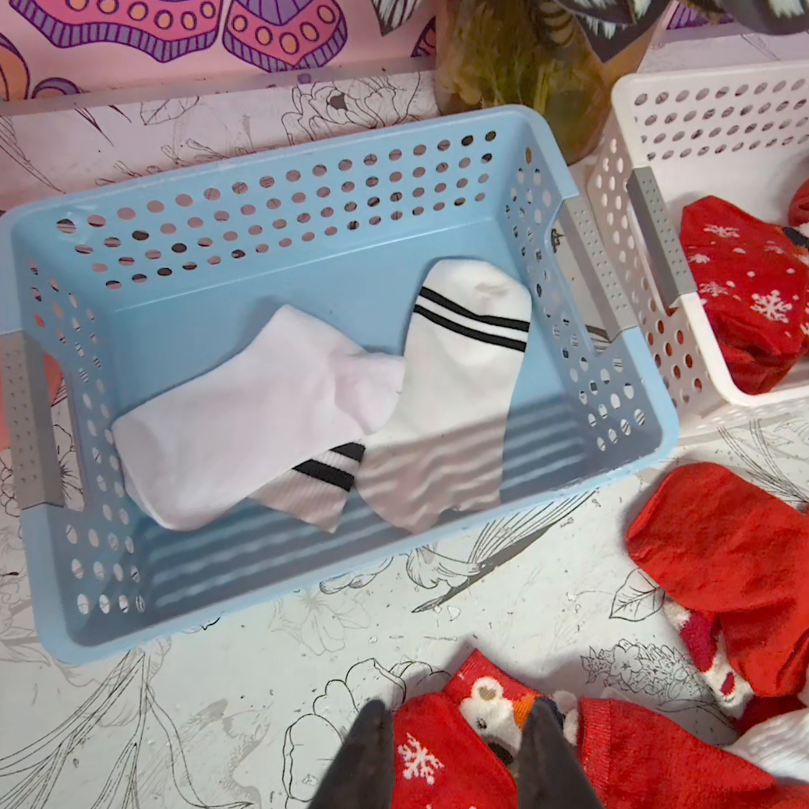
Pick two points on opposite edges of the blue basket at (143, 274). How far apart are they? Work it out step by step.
True span ≈ 29.4 cm
Edges: (12, 449), (556, 260)
Apparent span = √((556 − 12)² + (449 − 260)²) = 576 px
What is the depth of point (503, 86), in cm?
36.7
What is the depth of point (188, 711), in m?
0.278
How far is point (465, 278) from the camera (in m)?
0.352
